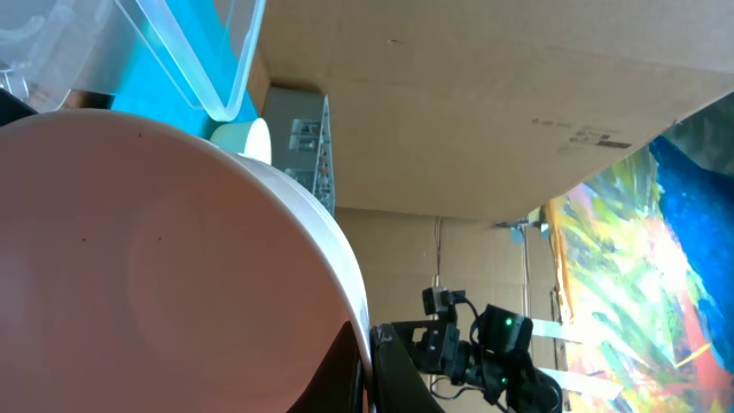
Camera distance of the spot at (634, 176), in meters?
1.445 meters, roughly.

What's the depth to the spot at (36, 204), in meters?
Depth: 0.110 meters.

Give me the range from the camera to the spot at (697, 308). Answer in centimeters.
Maybe 128.8 centimeters.

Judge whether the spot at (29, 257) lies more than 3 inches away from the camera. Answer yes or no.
Yes.

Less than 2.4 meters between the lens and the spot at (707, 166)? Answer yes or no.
Yes.

